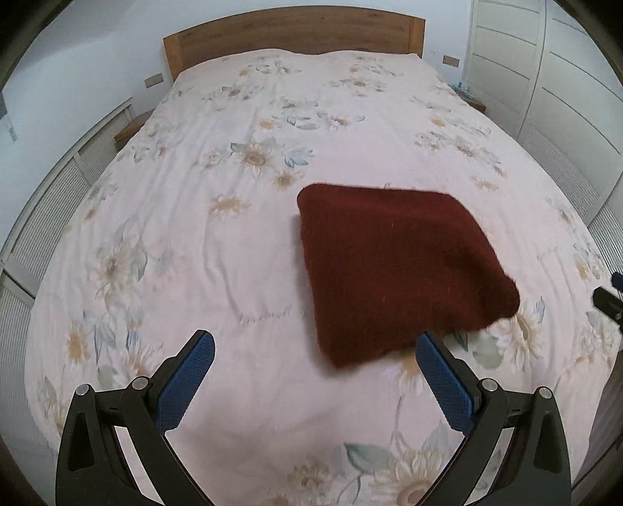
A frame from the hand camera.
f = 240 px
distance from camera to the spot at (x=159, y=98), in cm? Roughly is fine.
128
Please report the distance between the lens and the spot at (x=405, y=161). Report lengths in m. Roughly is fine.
0.47
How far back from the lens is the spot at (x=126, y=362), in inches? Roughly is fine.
9
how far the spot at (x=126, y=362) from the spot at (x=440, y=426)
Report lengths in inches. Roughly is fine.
17
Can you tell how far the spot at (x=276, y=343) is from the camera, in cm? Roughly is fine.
27
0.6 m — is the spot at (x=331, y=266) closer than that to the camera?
Yep.
